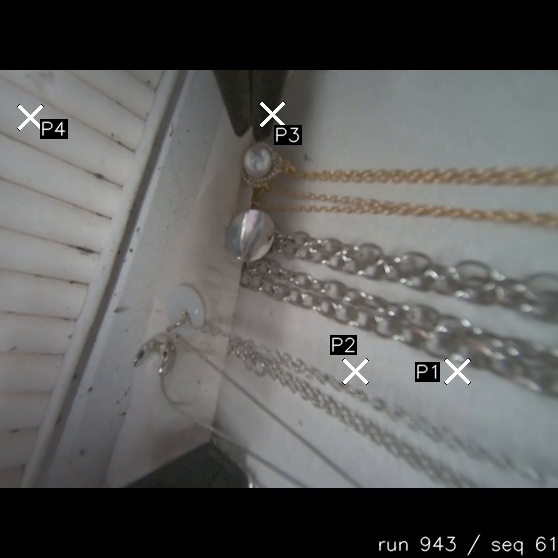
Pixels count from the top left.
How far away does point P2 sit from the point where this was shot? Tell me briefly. Roughly 68 millimeters.
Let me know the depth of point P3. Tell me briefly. About 76 millimeters.
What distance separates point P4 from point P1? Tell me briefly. It comes to 202 millimeters.
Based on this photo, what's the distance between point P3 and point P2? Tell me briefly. About 78 millimeters, straight-line.
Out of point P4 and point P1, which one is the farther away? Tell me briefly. Point P4.
